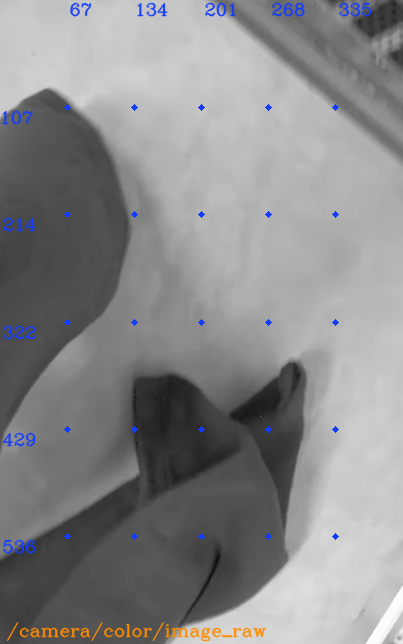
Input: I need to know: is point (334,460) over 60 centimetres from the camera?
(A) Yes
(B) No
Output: (B) No
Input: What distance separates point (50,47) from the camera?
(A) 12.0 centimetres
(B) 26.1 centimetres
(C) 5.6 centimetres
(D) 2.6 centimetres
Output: (B) 26.1 centimetres
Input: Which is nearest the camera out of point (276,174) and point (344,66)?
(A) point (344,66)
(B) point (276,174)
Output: (B) point (276,174)
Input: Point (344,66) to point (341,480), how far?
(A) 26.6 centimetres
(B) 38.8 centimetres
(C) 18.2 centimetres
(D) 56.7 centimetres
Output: (A) 26.6 centimetres
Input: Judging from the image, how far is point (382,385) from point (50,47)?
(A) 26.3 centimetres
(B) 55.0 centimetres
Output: (A) 26.3 centimetres
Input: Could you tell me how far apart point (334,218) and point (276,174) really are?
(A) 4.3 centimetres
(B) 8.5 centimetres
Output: (A) 4.3 centimetres
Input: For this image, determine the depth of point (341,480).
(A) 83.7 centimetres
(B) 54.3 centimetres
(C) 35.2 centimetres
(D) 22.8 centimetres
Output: (C) 35.2 centimetres
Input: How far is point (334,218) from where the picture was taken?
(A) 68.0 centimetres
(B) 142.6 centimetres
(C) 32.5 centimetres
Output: (C) 32.5 centimetres
